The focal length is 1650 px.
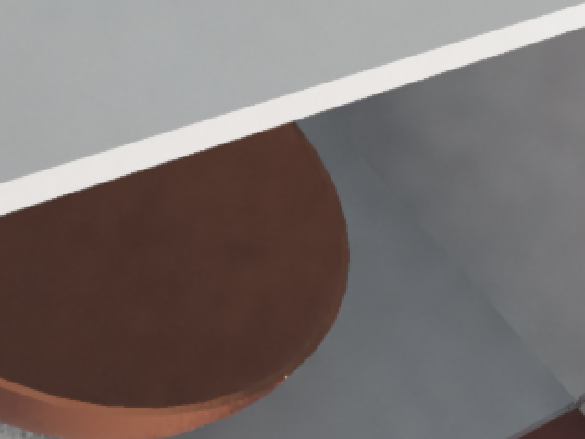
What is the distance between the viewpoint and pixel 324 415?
0.61 m

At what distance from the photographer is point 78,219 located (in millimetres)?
624

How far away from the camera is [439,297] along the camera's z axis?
67.8cm

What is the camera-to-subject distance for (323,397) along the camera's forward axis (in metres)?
0.62

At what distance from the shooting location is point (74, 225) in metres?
0.62

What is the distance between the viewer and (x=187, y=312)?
2.000 feet
